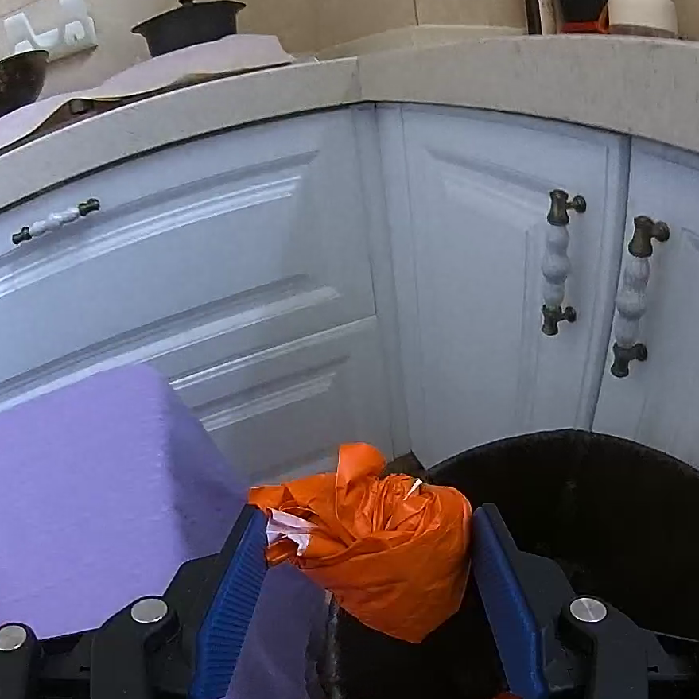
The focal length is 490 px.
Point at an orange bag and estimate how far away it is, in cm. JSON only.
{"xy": [390, 540], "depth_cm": 10.7}
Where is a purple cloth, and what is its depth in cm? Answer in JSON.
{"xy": [67, 507], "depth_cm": 20.6}
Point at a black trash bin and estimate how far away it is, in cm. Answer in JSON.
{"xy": [641, 533], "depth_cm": 30.6}
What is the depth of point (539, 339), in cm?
42.5
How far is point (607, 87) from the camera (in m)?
0.22
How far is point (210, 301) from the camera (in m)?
0.61
